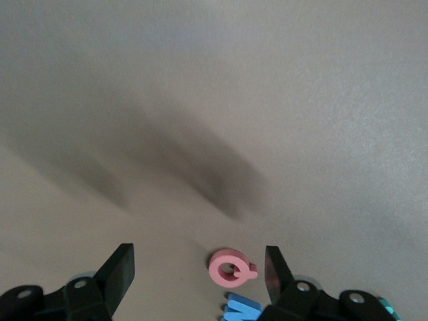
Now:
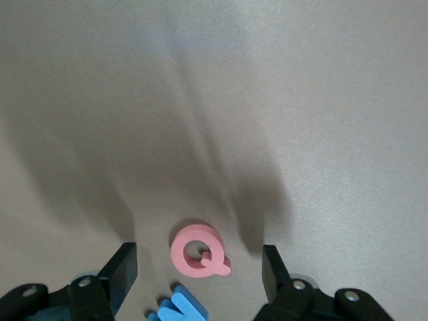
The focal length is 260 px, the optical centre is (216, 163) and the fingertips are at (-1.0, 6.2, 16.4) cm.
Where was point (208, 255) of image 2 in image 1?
[237, 269]
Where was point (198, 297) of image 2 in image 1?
[248, 296]
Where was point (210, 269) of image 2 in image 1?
[242, 277]
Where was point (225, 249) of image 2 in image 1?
[247, 258]
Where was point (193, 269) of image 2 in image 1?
[230, 281]
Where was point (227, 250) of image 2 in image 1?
[249, 258]
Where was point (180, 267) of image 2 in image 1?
[222, 283]
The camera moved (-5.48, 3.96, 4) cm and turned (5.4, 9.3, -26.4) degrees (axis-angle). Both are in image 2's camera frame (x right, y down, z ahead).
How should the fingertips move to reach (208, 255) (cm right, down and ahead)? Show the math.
In image 1: (237, 269)
Lens distortion: small
With the camera's turn undone = (237, 269) rotated by (-5.4, -9.3, 26.4) degrees = (138, 288)
Parallax in x = 138 - 208 = -70 px
Pixels from centre = 138 - 216 = -78 px
Depth = (focal length × move right - pixels from centre × move ahead) / parallax = (260 × (-5.48) - (-78) × 4) / (-70) = (-1424.8 - (-312)) / (-70) = -1112.8 / (-70) = 15.9 cm
Right of the camera = (x - centre x) × depth / focal length = (208 - 216) × 15.9 / 260 = -0.5 cm
Down from the camera = (y - centre y) × depth / focal length = (255 - 163) × 15.9 / 260 = 5.6 cm
Offset = (right, down, depth) - fingertips = (-0.5, 5.6, 15.9) - (-1.0, 6.2, 16.4) = (0.5, -0.6, -0.5) cm
Between the fingers? yes
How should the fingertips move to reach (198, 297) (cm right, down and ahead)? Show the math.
In image 1: (248, 296)
Lens distortion: small
With the camera's turn undone = (248, 296) rotated by (-5.4, -9.3, 26.4) degrees = (135, 320)
Parallax in x = 135 - 198 = -63 px
Pixels from centre = 135 - 216 = -81 px
Depth = (focal length × move right - pixels from centre × move ahead) / parallax = (260 × (-5.48) - (-81) × 4) / (-63) = (-1424.8 - (-324)) / (-63) = -1100.8 / (-63) = 17.5 cm
Right of the camera = (x - centre x) × depth / focal length = (198 - 216) × 17.5 / 260 = -1.2 cm
Down from the camera = (y - centre y) × depth / focal length = (297 - 163) × 17.5 / 260 = 9.0 cm
Offset = (right, down, depth) - fingertips = (-1.2, 9.0, 17.5) - (-1.0, 6.2, 16.4) = (-0.2, 2.8, 1.1) cm
Between the fingers? no
